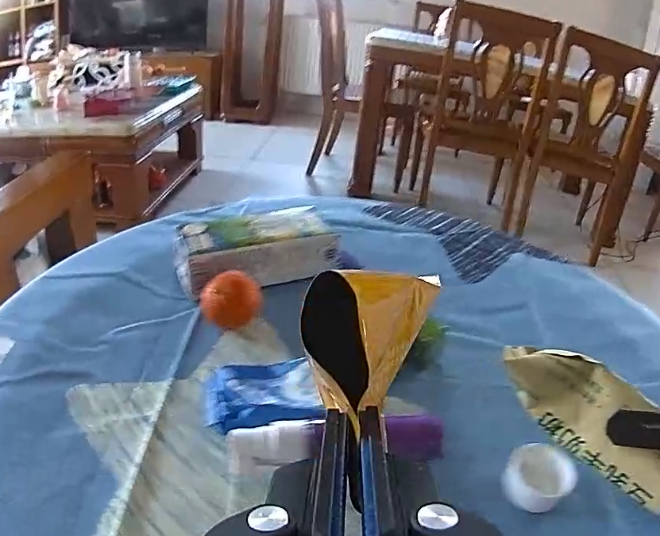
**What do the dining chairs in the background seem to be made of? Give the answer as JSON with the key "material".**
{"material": "wood"}

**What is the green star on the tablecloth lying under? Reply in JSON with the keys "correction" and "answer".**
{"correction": "The star on the tablecloth is pale, whitish-grey, not green.", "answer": "Several items lie on it, including a blue and white packet."}

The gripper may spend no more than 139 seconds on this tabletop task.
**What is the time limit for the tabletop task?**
139 seconds

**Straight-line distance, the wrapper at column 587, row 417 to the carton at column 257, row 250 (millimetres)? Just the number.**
247

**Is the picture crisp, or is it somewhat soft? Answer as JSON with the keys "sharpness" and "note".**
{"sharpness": "somewhat soft", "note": "Fine details are smeared, and small things in the background are hard to make out."}

